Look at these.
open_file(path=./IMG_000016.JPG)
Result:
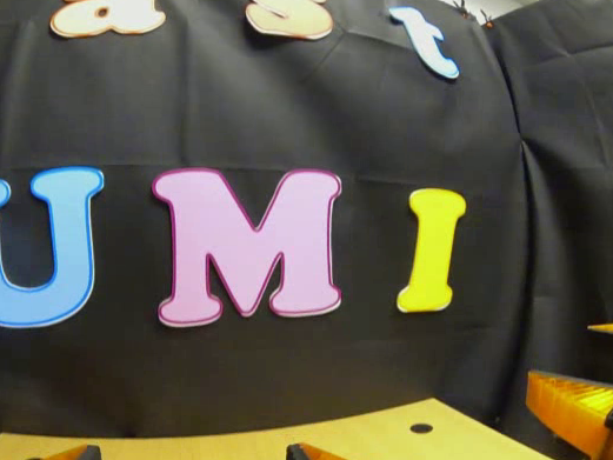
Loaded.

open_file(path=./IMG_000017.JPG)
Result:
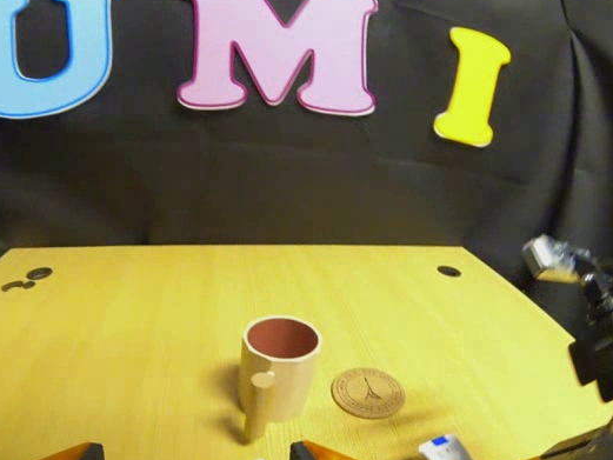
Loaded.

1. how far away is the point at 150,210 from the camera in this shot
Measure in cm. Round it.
about 67 cm
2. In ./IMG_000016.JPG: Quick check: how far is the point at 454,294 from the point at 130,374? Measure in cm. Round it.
about 72 cm
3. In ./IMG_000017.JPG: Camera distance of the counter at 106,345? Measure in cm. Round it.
about 41 cm
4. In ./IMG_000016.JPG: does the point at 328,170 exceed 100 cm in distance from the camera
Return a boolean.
false
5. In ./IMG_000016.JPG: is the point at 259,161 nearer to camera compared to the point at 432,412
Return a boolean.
true
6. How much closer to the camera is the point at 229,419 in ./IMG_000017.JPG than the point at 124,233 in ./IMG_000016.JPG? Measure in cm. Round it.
25 cm
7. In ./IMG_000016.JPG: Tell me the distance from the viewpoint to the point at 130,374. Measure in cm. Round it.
about 58 cm
